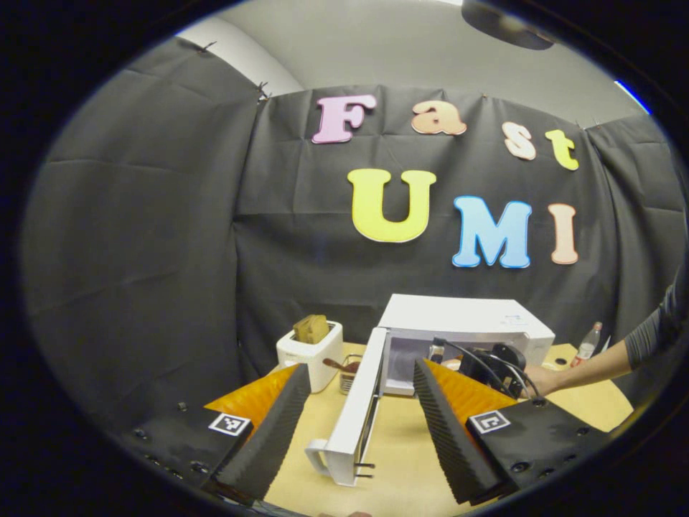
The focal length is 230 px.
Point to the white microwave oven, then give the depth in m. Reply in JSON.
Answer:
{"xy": [468, 327], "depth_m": 0.444}

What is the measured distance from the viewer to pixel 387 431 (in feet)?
1.264

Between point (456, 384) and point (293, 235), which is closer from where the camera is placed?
point (456, 384)

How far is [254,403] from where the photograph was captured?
0.084 m

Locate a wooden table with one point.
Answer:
(396,467)

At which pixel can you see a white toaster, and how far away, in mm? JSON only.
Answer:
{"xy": [310, 351], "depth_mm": 517}

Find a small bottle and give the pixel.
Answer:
(588, 344)

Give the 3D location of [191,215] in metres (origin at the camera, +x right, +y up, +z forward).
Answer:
(-0.550, 0.178, 0.680)

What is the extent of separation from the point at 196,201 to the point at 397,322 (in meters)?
0.804

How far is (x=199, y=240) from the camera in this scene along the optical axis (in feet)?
2.380

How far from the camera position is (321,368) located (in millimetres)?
542

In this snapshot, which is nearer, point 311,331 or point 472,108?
point 311,331

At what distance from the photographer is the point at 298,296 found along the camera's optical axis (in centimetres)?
89.8

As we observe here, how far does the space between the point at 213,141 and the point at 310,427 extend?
1.122m

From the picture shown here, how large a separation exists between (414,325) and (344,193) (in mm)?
640

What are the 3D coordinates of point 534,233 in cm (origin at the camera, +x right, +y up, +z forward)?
(82.1, 13.4, 74.3)

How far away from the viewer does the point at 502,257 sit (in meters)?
0.781

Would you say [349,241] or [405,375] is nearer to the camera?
[405,375]

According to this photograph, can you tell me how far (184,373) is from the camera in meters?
0.610

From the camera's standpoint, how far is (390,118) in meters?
0.871

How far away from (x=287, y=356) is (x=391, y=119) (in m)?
1.131
